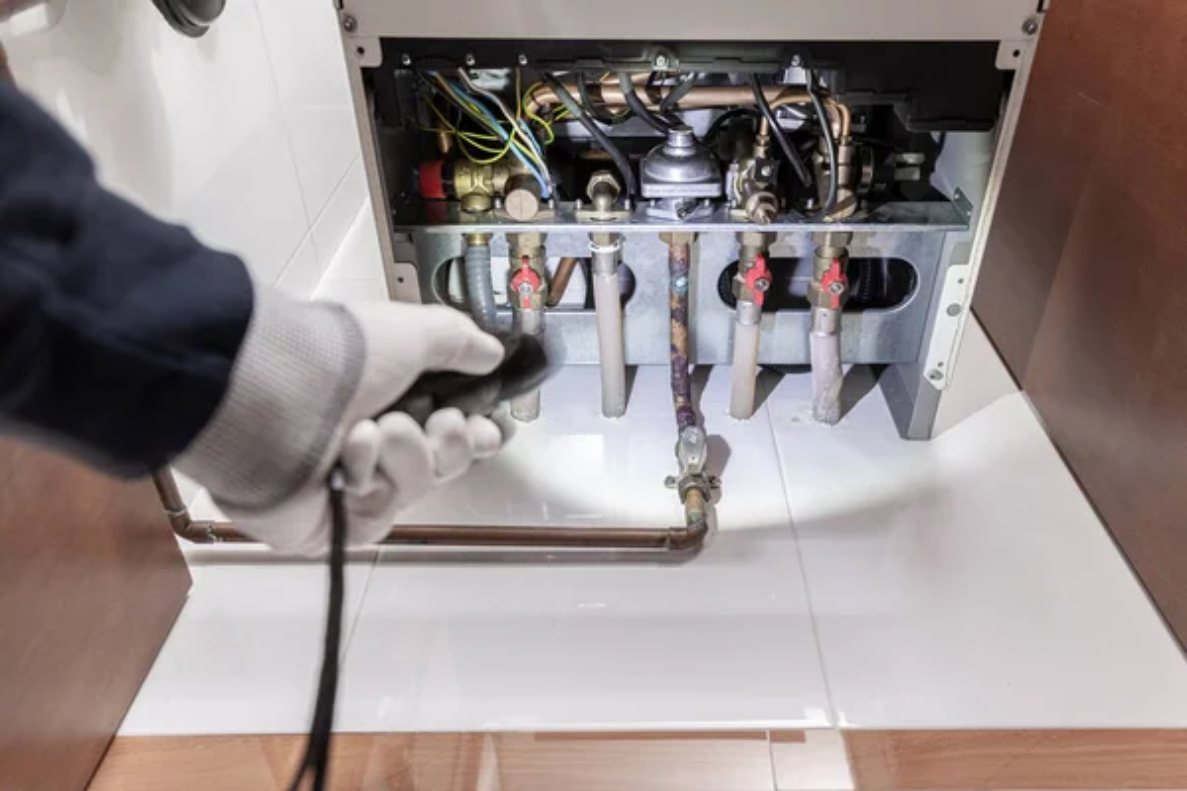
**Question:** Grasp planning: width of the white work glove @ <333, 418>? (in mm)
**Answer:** roughly 123 mm

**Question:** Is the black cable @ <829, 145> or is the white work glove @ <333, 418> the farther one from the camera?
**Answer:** My answer is the black cable.

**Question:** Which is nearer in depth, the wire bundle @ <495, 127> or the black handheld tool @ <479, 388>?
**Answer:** The black handheld tool, I think.

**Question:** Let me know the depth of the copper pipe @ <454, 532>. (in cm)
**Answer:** It's 99.0 cm away.

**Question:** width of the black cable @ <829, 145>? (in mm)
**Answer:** Somewhere near 6 mm.

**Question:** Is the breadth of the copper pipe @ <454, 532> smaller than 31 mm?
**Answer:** Yes

